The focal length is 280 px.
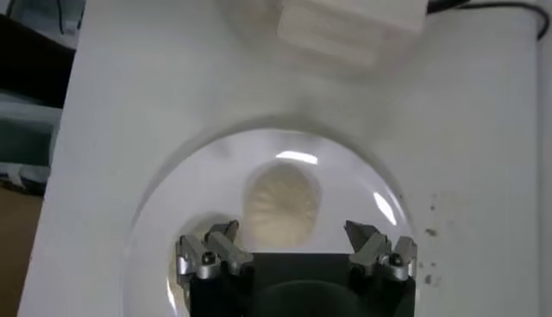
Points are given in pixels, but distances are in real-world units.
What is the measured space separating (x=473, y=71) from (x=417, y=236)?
0.757 feet

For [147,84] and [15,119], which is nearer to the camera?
[147,84]

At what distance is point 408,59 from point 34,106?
3.029 ft

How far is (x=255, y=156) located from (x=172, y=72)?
0.464 feet

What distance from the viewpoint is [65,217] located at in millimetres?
304

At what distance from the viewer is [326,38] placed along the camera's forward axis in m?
0.206

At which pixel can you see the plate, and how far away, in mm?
(173, 182), 298 mm

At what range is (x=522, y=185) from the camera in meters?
0.359

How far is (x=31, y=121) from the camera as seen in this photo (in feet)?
2.514

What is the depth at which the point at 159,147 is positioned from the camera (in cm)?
32.2

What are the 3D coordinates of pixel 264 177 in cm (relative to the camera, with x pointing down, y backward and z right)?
(2.0, -31.9, -1.7)

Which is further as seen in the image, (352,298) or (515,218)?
(515,218)

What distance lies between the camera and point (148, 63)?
1.085 ft

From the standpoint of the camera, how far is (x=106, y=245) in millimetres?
304

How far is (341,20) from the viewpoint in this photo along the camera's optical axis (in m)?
0.202

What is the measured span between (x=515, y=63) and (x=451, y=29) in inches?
3.89

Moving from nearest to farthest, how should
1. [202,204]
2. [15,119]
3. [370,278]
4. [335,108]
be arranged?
[370,278] < [202,204] < [335,108] < [15,119]

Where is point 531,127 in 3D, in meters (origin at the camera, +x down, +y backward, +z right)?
(-0.042, -0.370, 0.334)
